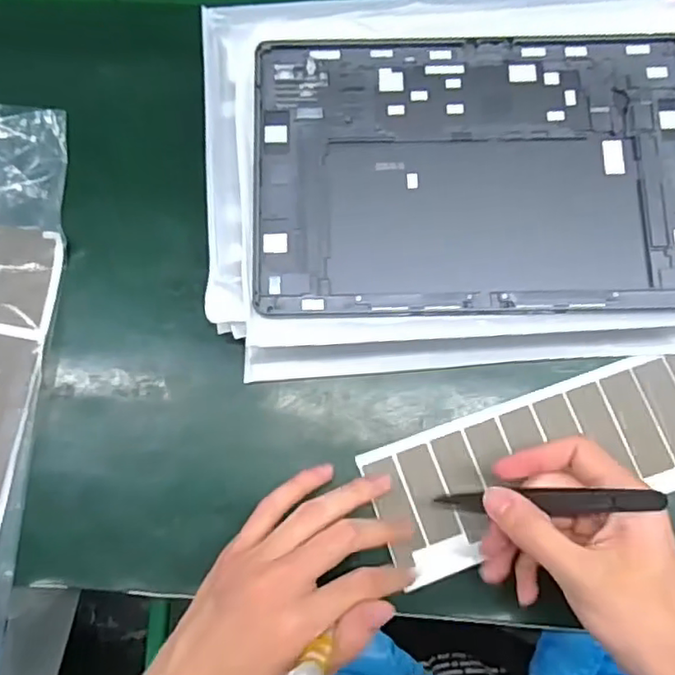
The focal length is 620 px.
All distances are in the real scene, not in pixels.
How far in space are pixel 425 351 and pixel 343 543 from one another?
12.6cm

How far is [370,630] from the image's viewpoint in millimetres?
297

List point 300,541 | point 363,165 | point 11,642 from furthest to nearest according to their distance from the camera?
point 11,642 > point 363,165 > point 300,541

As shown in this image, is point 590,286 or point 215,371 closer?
point 590,286

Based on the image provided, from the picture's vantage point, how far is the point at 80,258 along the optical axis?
40.1 centimetres

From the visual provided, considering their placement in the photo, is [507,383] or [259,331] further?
[507,383]

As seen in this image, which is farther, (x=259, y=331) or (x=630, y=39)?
(x=630, y=39)

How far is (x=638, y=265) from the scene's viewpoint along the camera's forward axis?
1.143 feet

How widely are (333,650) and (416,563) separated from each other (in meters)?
0.082

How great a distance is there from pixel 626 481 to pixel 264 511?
18.5 centimetres

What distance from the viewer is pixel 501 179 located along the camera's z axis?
361 millimetres

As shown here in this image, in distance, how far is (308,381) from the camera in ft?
1.255

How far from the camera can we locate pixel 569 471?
0.328m

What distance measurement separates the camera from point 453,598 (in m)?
0.352

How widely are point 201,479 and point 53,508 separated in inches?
3.43

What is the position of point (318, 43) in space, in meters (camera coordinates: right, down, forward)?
(-0.011, -0.176, 0.377)

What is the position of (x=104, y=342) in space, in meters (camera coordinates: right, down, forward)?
(-0.147, 0.004, 0.389)

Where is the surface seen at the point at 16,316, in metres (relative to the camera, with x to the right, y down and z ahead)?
(-0.196, -0.012, 0.376)

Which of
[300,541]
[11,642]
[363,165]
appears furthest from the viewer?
[11,642]

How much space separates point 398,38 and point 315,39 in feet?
0.164

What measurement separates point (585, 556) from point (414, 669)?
228 millimetres

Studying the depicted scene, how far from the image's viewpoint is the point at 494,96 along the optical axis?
0.371 metres

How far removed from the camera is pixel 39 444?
37.3cm
